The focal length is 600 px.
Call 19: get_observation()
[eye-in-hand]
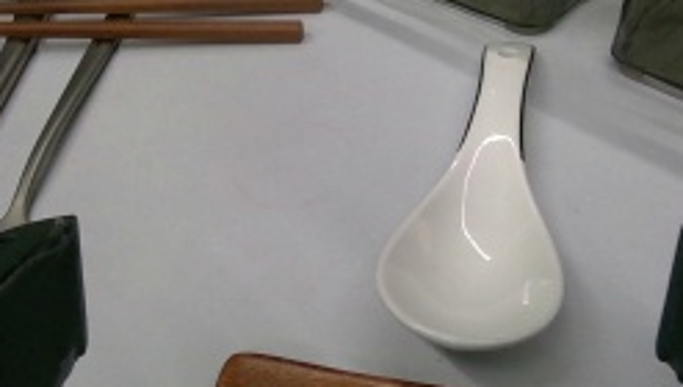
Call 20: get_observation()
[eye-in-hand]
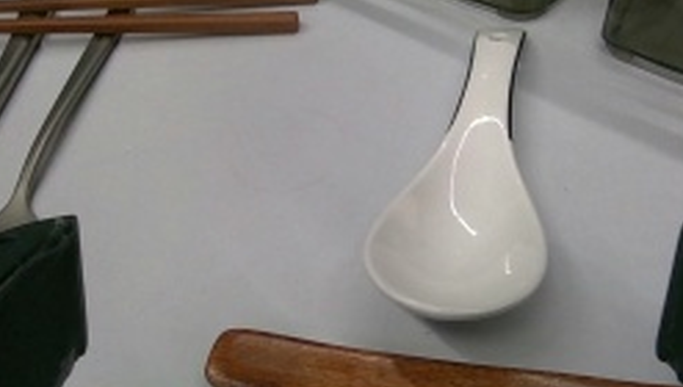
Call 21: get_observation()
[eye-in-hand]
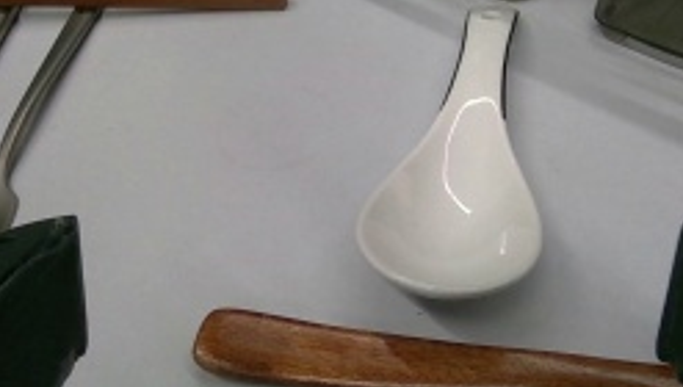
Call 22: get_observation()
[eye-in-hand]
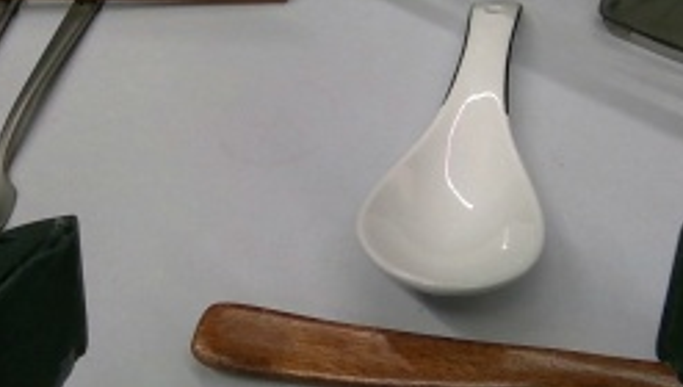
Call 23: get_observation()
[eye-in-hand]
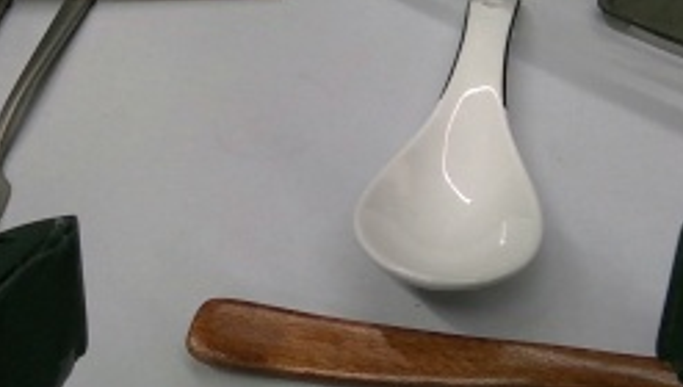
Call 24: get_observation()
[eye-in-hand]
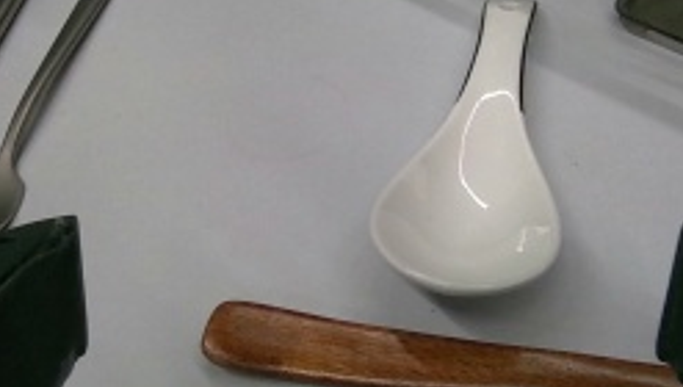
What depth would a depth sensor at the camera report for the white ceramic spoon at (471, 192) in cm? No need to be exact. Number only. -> 15
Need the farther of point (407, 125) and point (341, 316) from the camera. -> point (407, 125)
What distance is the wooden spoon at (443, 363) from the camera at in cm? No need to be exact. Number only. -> 13
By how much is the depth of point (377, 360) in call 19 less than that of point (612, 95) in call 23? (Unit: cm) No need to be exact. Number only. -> 3
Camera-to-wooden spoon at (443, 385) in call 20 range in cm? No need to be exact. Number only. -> 13
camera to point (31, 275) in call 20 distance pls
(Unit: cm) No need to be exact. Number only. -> 7
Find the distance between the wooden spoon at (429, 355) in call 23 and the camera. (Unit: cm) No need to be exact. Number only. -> 13
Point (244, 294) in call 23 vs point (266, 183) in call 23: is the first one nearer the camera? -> Yes.
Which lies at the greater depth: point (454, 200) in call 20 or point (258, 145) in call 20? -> point (258, 145) in call 20
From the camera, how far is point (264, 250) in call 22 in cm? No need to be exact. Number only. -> 16
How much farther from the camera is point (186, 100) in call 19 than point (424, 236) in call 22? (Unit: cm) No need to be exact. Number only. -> 8
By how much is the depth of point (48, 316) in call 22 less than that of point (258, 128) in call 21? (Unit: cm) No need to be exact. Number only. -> 12
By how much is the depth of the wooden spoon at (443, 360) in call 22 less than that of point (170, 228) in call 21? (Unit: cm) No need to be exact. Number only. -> 4
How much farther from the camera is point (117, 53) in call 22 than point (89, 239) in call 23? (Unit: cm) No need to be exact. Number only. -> 6
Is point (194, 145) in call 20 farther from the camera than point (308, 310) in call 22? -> Yes.
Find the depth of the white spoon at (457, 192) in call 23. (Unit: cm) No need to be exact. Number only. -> 15
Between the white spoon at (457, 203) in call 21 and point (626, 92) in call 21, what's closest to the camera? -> white spoon at (457, 203) in call 21
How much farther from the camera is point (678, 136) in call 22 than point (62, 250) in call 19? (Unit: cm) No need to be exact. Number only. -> 9
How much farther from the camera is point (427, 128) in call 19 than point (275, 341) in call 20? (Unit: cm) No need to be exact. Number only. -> 5
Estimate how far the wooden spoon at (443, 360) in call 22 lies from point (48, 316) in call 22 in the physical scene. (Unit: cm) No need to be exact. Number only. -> 8
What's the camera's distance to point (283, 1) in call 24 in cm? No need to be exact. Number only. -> 23
